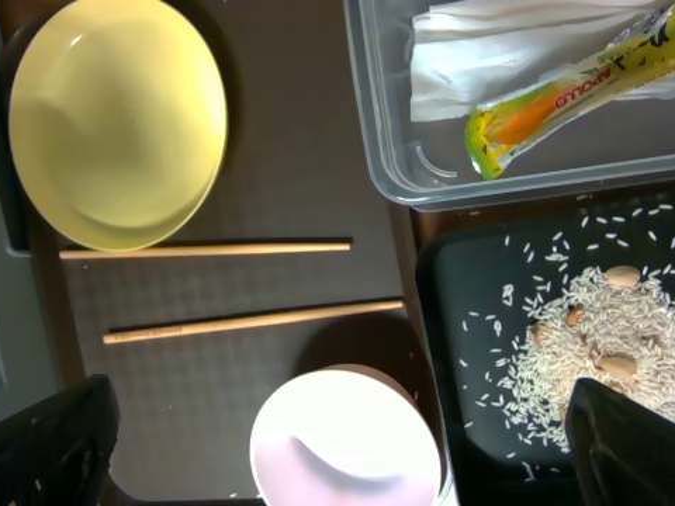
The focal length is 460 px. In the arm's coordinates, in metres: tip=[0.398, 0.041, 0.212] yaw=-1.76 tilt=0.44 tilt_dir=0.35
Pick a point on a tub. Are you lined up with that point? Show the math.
Tub: at (383, 141)
Spot straight below the gripper: (412, 286)
Error right in the image ≈ -0.008 m
Error up in the image ≈ 0.080 m
Image right, in the arm's axes = (cos(yaw), sin(yaw)) = (cos(-1.76), sin(-1.76)) = (-0.188, -0.982)
Image up, in the arm's axes = (-sin(yaw), cos(yaw)) = (0.982, -0.188)
Move = error right · image right + error up · image up = -0.008 · (-0.188, -0.982) + 0.080 · (0.982, -0.188) = (0.080, -0.007) m
Target = tip + move = (0.398, 0.041) + (0.080, -0.007) = (0.478, 0.034) m
Length of the move = √(0.080² + (-0.007)²) = 0.080 m
Lined up (within 0.02 m)? 0.080 ≥ 0.02, so no
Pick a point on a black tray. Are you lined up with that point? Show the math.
Black tray: at (467, 283)
Spot straight below the gripper: (412, 286)
Error right in the image ≈ 0.035 m
Error up in the image ≈ 0.004 m
Image right, in the arm's axes = (cos(yaw), sin(yaw)) = (cos(-1.76), sin(-1.76)) = (-0.188, -0.982)
Image up, in the arm's axes = (-sin(yaw), cos(yaw)) = (0.982, -0.188)
Move = error right · image right + error up · image up = 0.035 · (-0.188, -0.982) + 0.004 · (0.982, -0.188) = (-0.003, -0.035) m
Target = tip + move = (0.398, 0.041) + (-0.003, -0.035) = (0.395, 0.006) m
Length of the move = √((-0.003)² + (-0.035)²) = 0.035 m
Lined up (within 0.02 m)? 0.035 ≥ 0.02, so no
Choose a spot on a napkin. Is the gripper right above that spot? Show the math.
Napkin: at (481, 44)
Spot straight below the gripper: (412, 286)
Error right in the image ≈ 0.039 m
Error up in the image ≈ 0.144 m
Image right, in the arm's axes = (cos(yaw), sin(yaw)) = (cos(-1.76), sin(-1.76)) = (-0.188, -0.982)
Image up, in the arm's axes = (-sin(yaw), cos(yaw)) = (0.982, -0.188)
Move = error right · image right + error up · image up = 0.039 · (-0.188, -0.982) + 0.144 · (0.982, -0.188) = (0.134, -0.065) m
Target = tip + move = (0.398, 0.041) + (0.134, -0.065) = (0.532, -0.024) m
Length of the move = √(0.134² + (-0.065)²) = 0.149 m
Lined up (within 0.02 m)? 0.149 ≥ 0.02, so no
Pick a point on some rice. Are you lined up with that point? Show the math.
Rice: at (608, 338)
Spot straight below the gripper: (412, 286)
Error right in the image ≈ 0.120 m
Error up in the image ≈ -0.027 m
Image right, in the arm's axes = (cos(yaw), sin(yaw)) = (cos(-1.76), sin(-1.76)) = (-0.188, -0.982)
Image up, in the arm's axes = (-sin(yaw), cos(yaw)) = (0.982, -0.188)
Move = error right · image right + error up · image up = 0.120 · (-0.188, -0.982) + (-0.027) · (0.982, -0.188) = (-0.049, -0.113) m
Target = tip + move = (0.398, 0.041) + (-0.049, -0.113) = (0.349, -0.072) m
Length of the move = √((-0.049)² + (-0.113)²) = 0.123 m
Lined up (within 0.02 m)? 0.123 ≥ 0.02, so no
